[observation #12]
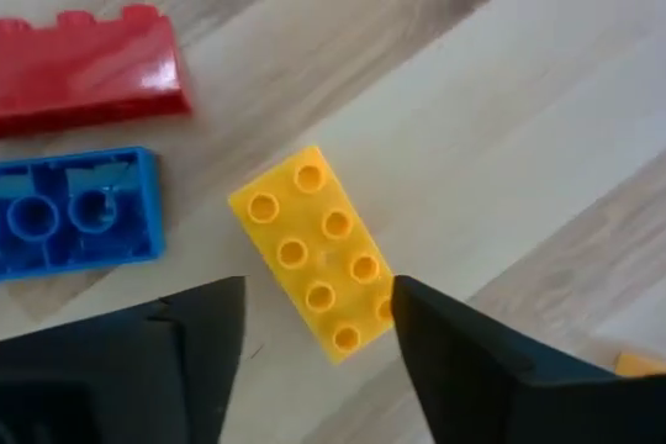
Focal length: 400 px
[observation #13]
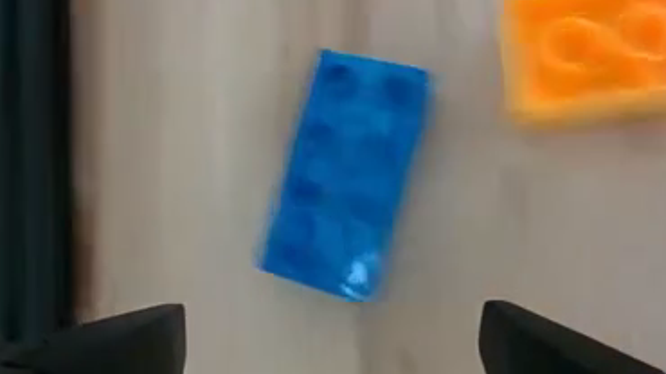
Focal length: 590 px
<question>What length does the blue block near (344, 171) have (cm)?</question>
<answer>Somewhere around 5.9 cm.</answer>
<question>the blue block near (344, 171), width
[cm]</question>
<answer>Close to 3.0 cm.</answer>
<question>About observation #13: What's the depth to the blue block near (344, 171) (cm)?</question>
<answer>Depth: 14.6 cm.</answer>
